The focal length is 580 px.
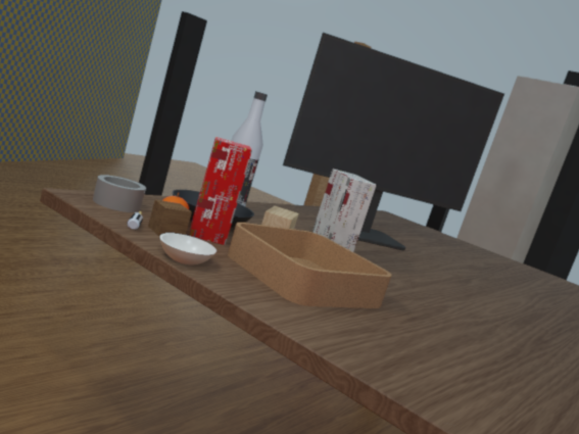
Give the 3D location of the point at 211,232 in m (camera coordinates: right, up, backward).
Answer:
(-0.150, -0.030, -1.122)

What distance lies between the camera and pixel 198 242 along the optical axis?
100.2cm

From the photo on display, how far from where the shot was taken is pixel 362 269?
1101 millimetres

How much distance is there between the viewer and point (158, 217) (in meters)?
1.064

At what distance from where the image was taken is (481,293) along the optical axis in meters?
1.413

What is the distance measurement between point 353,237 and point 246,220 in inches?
8.97

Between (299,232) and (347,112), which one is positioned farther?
(347,112)

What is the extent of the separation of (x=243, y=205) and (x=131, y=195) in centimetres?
29.0

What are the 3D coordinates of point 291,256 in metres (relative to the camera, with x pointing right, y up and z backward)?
(0.003, -0.080, -1.186)

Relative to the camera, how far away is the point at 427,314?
1099mm

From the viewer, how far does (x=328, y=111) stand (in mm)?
1554

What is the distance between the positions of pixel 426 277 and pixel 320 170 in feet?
1.329

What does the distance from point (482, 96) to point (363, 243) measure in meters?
0.542

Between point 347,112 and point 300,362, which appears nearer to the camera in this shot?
point 300,362

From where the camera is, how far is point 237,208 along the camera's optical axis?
52.95 inches

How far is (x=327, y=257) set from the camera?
3.852ft

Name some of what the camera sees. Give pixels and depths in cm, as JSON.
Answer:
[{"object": "box", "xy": [220, 190], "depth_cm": 110.6}, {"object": "bowl", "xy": [186, 245], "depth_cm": 99.8}]

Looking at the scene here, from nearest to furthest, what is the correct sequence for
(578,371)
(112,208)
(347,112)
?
1. (578,371)
2. (112,208)
3. (347,112)
